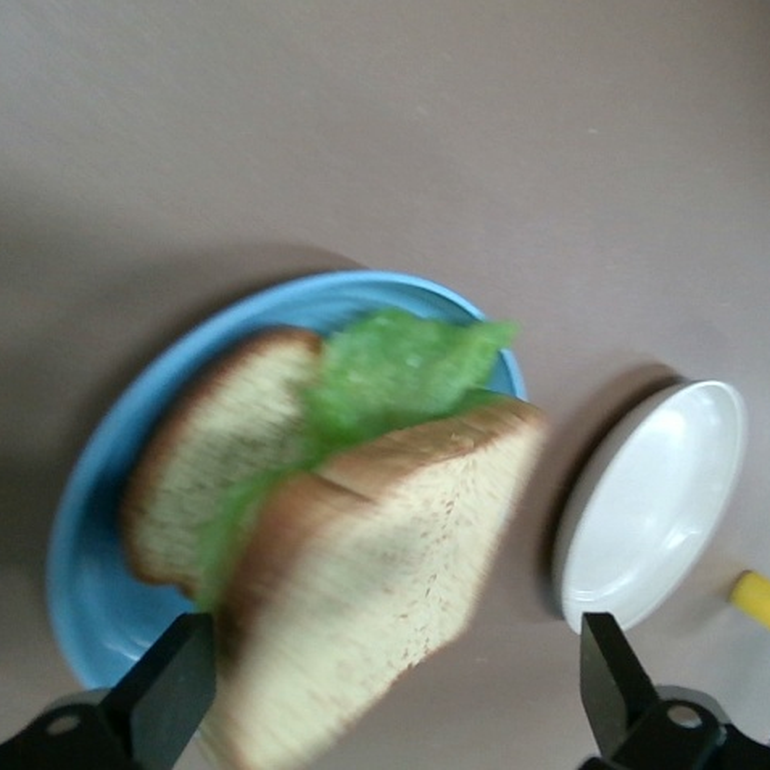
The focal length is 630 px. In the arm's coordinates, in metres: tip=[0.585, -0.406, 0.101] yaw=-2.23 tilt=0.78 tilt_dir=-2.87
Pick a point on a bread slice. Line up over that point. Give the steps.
Bread slice: pixel (234, 424)
Going straight down, the gripper lands at: (369, 593)
Error right in the image ≈ -0.004 m
Error up in the image ≈ 0.023 m
Image right, in the arm's axes = (cos(yaw), sin(yaw)) = (cos(-2.23), sin(-2.23)) = (-0.612, -0.790)
Image up, in the arm's axes = (-sin(yaw), cos(yaw)) = (0.790, -0.612)
Move = error right · image right + error up · image up = -0.004 · (-0.612, -0.790) + 0.023 · (0.790, -0.612) = (0.021, -0.011) m
Goal = tip + move = (0.585, -0.406) + (0.021, -0.011) = (0.606, -0.417) m
Length of the move = √(0.021² + (-0.011)²) = 0.024 m
Lined up to begin with (within 0.02 m)? 0.024 ≥ 0.02, so no
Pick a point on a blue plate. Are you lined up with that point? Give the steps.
Blue plate: pixel (108, 616)
Going straight down, the gripper lands at: (369, 593)
Error right in the image ≈ -0.059 m
Error up in the image ≈ -0.036 m
Image right, in the arm's axes = (cos(yaw), sin(yaw)) = (cos(-2.23), sin(-2.23)) = (-0.612, -0.790)
Image up, in the arm's axes = (-sin(yaw), cos(yaw)) = (0.790, -0.612)
Move = error right · image right + error up · image up = -0.059 · (-0.612, -0.790) + (-0.036) · (0.790, -0.612) = (0.008, 0.069) m
Goal = tip + move = (0.585, -0.406) + (0.008, 0.069) = (0.593, -0.337) m
Length of the move = √(0.008² + 0.069²) = 0.069 m
Lined up (within 0.02 m)? 0.069 ≥ 0.02, so no
